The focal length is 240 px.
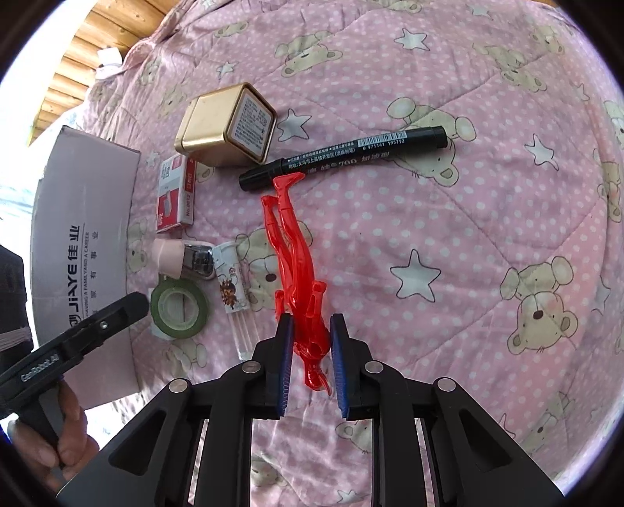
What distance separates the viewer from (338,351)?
0.303ft

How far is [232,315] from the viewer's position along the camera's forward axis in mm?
163

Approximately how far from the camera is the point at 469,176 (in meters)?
0.112

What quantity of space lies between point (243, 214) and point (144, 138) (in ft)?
0.708

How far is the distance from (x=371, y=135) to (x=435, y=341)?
0.423 feet

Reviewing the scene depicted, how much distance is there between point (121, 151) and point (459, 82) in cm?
33.9

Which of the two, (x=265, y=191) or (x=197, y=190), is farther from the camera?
(x=197, y=190)

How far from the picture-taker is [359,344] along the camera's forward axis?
96 millimetres

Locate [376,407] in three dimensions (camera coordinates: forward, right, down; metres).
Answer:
(0.065, 0.022, 0.049)

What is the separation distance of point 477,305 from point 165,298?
20.2 centimetres

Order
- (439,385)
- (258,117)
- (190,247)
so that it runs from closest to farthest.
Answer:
(439,385)
(258,117)
(190,247)

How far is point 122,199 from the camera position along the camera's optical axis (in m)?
0.213

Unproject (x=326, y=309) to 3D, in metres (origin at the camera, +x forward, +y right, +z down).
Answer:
(0.140, 0.010, 0.030)

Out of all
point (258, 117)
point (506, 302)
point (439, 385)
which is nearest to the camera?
point (439, 385)

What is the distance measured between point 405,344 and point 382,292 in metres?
0.033

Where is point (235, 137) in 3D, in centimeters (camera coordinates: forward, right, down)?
(12.6, -4.4, -7.2)

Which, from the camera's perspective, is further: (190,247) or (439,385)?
(190,247)

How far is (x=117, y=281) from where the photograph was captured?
0.211 m

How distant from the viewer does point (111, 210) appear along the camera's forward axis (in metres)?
0.199

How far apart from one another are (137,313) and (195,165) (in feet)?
0.428

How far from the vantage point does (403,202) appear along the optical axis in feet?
0.415

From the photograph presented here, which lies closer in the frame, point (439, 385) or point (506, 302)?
point (439, 385)

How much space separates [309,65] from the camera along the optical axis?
0.490 feet
